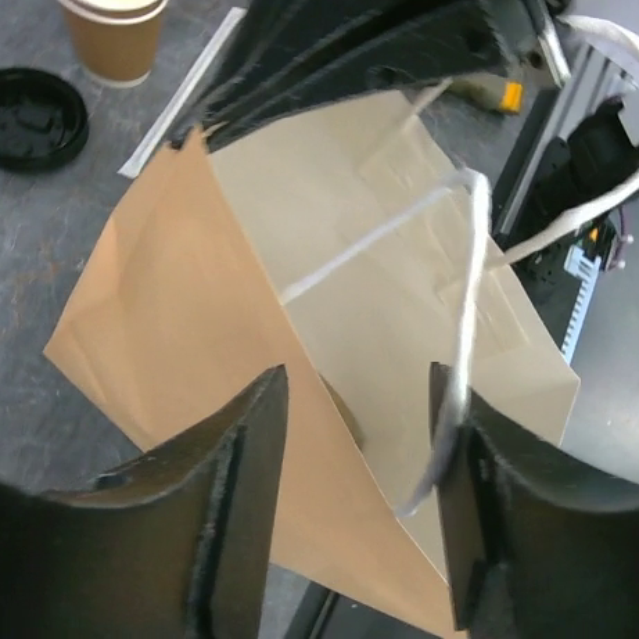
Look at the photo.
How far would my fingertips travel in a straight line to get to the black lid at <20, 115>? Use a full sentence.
The black lid at <20, 115> is located 43.6 centimetres from the end effector's fingertips.
